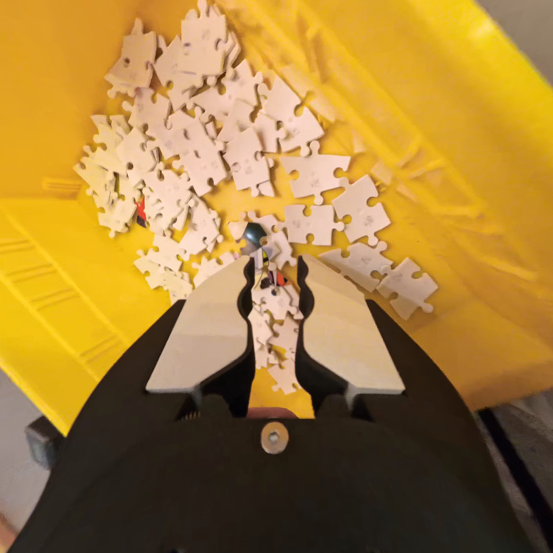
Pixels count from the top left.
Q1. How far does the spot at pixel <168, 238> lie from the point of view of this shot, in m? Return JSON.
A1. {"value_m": 0.184}

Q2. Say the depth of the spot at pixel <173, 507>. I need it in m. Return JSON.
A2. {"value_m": 0.040}

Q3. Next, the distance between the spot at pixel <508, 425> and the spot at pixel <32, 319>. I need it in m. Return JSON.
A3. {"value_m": 1.317}

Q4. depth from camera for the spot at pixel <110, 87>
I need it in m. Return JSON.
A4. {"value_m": 0.162}

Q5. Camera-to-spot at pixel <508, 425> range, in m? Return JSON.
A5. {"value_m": 0.840}

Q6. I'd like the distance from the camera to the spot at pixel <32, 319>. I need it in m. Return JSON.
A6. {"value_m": 0.144}

